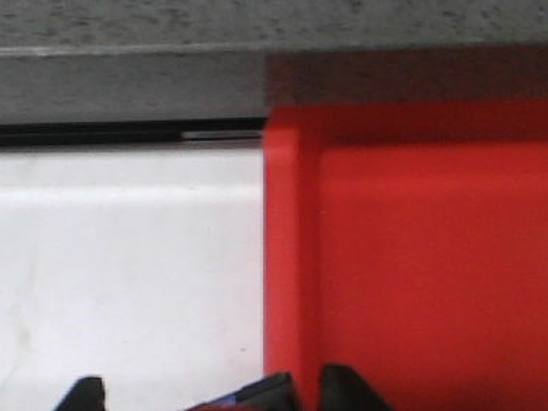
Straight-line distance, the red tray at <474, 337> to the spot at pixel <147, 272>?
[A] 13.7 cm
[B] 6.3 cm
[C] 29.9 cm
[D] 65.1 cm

[A]

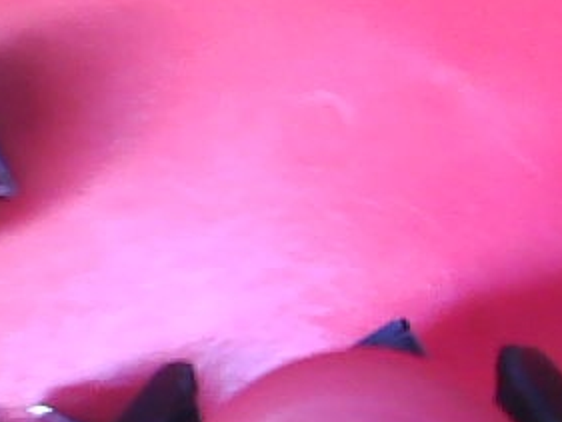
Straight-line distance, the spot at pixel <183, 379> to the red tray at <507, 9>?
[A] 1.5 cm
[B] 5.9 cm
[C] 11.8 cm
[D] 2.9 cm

[C]

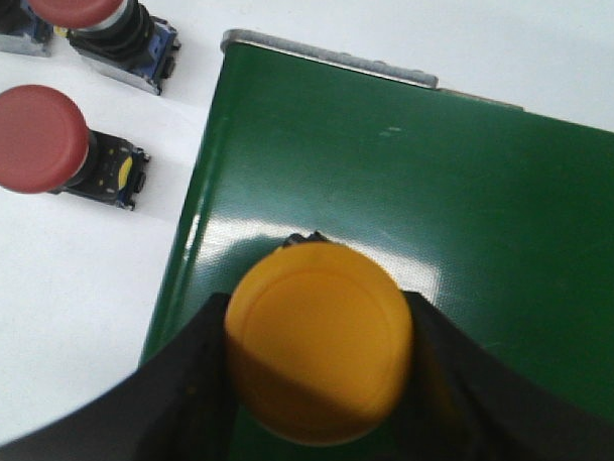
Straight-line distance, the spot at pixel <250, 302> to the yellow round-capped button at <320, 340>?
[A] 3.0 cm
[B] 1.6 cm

[B]

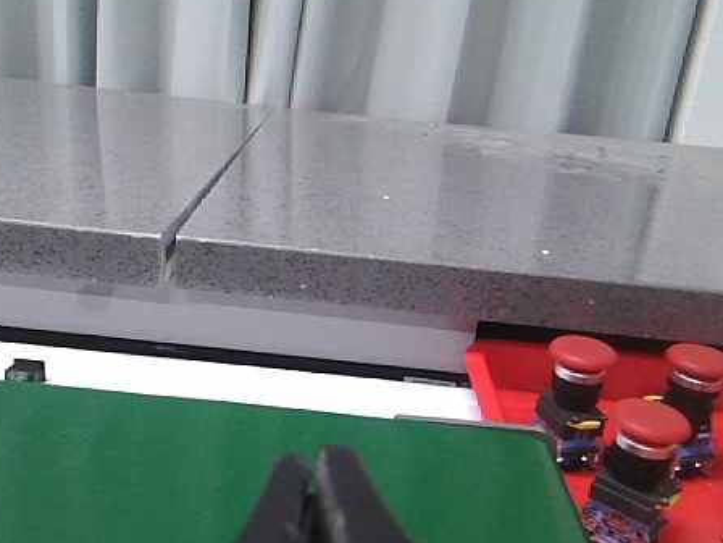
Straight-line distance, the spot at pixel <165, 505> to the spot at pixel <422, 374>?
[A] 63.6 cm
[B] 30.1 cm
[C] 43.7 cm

[B]

